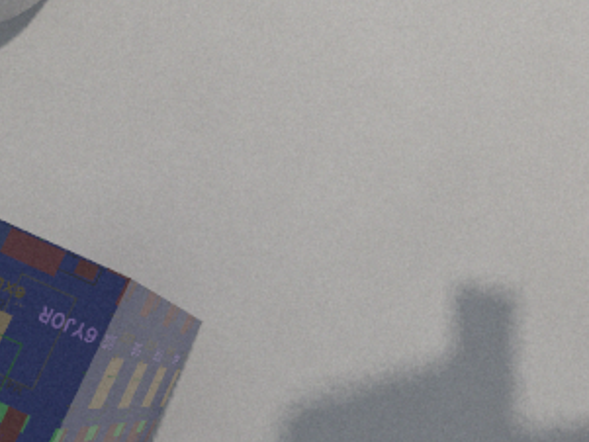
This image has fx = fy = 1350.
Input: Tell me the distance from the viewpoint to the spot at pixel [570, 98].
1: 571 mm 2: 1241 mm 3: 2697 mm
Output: 1
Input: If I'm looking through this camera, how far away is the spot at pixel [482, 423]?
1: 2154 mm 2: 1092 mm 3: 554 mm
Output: 3
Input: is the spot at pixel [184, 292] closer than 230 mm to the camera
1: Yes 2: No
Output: 2
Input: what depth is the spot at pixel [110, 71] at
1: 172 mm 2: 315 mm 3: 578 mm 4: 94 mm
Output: 3
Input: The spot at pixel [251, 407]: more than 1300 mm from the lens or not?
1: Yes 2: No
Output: 2
